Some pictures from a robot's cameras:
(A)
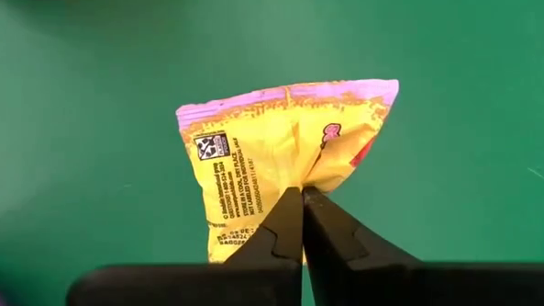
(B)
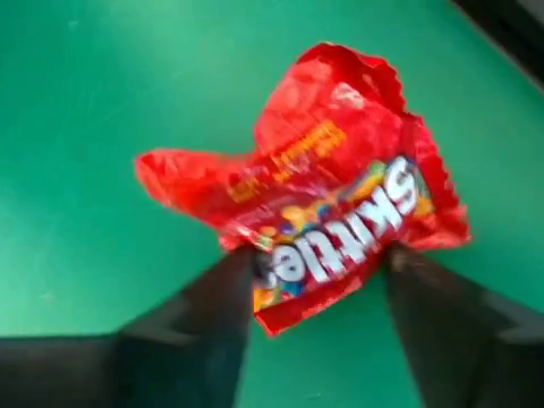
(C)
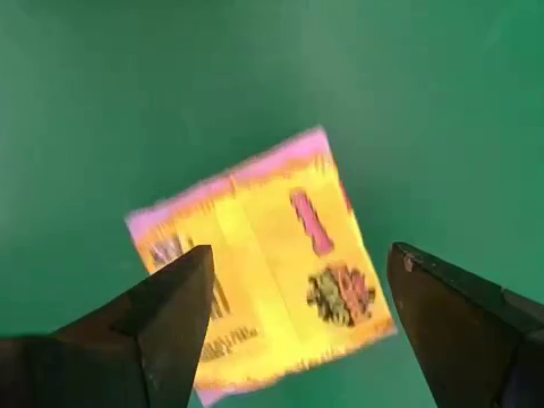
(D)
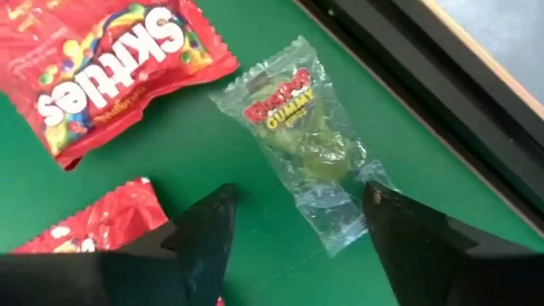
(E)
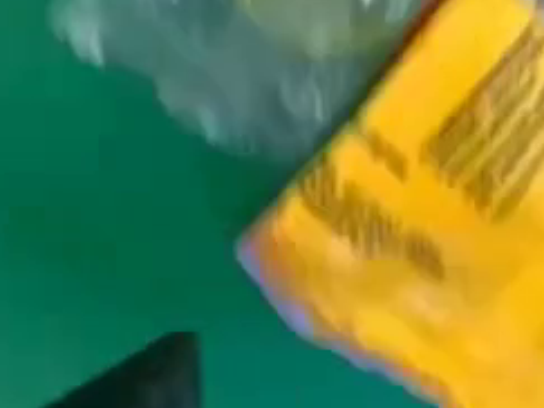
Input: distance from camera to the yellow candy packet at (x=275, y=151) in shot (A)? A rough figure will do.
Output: 10 cm
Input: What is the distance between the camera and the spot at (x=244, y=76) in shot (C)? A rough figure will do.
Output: 13 cm
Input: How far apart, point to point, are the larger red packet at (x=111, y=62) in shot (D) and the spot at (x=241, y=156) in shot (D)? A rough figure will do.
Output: 6 cm
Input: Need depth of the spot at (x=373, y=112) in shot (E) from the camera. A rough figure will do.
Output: 10 cm
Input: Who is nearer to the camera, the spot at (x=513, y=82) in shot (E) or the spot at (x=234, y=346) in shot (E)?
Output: The spot at (x=513, y=82) in shot (E)
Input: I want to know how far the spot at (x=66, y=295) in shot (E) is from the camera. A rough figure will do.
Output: 11 cm
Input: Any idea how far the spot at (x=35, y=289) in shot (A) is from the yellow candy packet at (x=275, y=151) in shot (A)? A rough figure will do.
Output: 20 cm
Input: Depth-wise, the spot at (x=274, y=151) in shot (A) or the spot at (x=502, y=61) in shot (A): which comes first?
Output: The spot at (x=274, y=151) in shot (A)
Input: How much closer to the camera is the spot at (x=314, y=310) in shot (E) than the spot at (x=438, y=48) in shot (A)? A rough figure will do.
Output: 8 cm
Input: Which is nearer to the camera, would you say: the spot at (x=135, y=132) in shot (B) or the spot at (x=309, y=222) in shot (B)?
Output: The spot at (x=309, y=222) in shot (B)
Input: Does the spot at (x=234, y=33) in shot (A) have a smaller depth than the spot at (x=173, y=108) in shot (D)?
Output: No
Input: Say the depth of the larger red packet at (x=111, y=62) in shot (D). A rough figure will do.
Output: 9 cm
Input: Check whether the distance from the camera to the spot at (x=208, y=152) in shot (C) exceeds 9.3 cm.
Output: Yes
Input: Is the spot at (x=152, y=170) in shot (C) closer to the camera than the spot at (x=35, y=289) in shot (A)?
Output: Yes
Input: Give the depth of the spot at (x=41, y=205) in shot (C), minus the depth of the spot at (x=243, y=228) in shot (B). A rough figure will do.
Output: 4 cm
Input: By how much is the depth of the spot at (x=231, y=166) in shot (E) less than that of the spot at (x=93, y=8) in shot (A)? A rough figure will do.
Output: 8 cm
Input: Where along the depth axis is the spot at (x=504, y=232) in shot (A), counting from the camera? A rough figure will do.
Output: 19 cm
